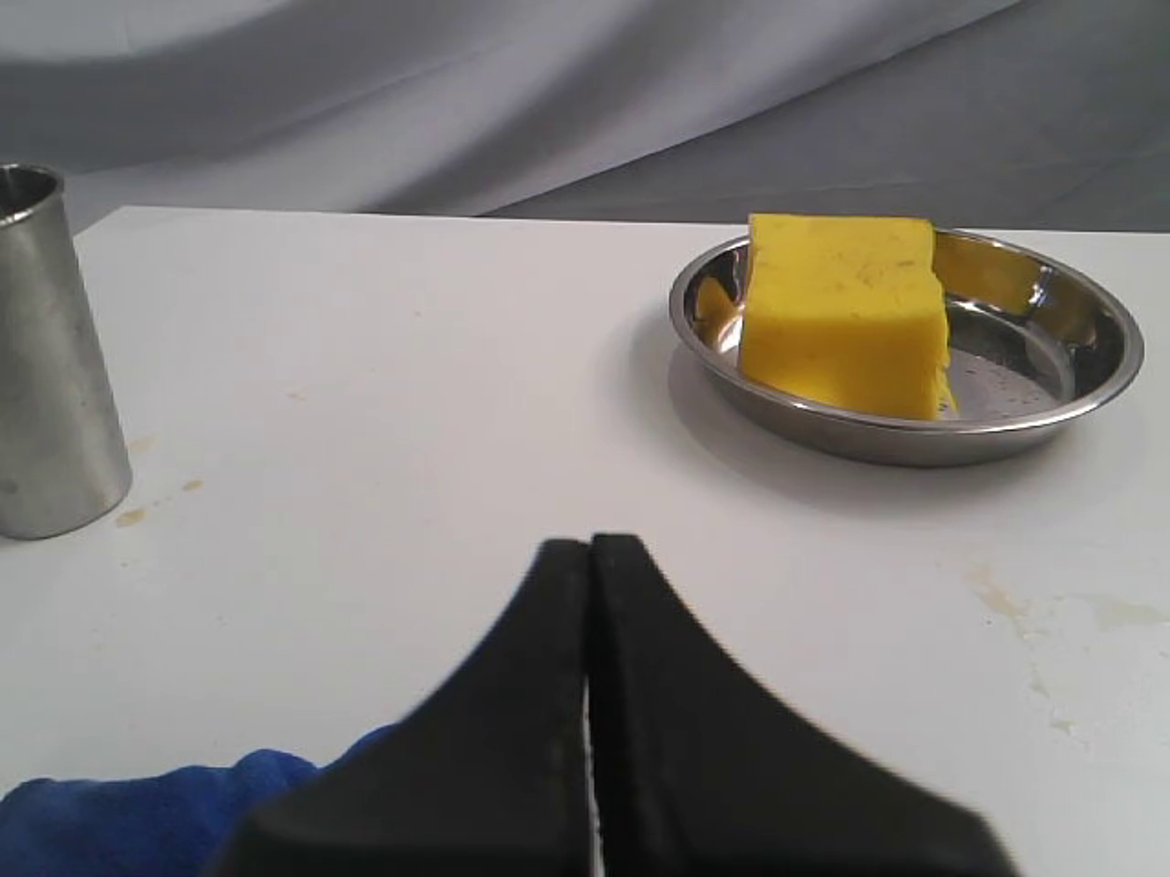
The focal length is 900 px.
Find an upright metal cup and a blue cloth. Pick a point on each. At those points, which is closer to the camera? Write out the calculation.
Upright metal cup: pixel (44, 357), depth ≈ 38.0 cm
Blue cloth: pixel (147, 824), depth ≈ 25.5 cm
Comparison: 25.5 < 38.0
Answer: blue cloth
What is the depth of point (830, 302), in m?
0.44
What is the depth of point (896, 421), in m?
0.39
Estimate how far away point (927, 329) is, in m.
0.43
